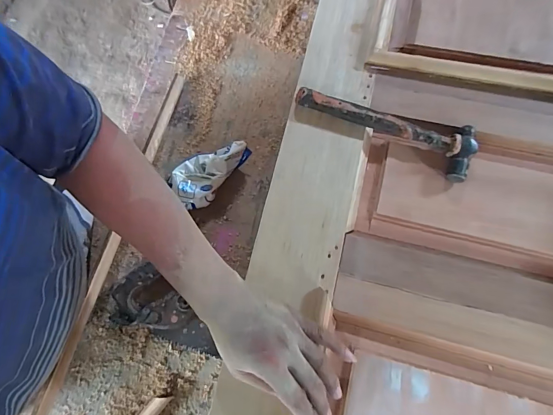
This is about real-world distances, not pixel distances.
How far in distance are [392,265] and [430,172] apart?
0.463ft

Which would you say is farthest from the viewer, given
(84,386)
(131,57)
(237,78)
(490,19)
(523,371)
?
(131,57)

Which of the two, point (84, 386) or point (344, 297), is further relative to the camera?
point (84, 386)

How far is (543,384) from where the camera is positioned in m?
0.401

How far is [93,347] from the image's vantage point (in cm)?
50.7

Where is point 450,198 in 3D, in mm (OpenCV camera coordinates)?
(227, -12, 463)

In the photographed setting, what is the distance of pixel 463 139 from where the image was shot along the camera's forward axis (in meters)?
0.458

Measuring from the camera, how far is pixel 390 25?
0.544 meters

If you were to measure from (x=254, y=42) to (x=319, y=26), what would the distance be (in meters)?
0.176

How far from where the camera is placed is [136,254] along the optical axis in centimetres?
55.1

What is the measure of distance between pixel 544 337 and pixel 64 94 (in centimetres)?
56.0

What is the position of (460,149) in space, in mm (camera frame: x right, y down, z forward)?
(236, -75, 454)

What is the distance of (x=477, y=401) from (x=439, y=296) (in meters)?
0.115

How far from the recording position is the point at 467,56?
0.525 m

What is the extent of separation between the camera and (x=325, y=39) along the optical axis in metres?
0.532

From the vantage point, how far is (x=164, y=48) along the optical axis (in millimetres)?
670

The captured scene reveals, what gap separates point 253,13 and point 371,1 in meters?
0.262

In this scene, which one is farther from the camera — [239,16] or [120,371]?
[239,16]

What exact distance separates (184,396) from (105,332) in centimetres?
15.8

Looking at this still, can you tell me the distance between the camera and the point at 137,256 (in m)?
0.551

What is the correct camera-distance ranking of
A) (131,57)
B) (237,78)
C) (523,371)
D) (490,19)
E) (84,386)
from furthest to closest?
(131,57) > (237,78) > (490,19) > (84,386) > (523,371)

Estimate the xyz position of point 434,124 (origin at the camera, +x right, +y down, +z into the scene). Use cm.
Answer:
(21.7, -11.5, 48.6)

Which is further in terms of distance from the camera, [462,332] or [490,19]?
[490,19]
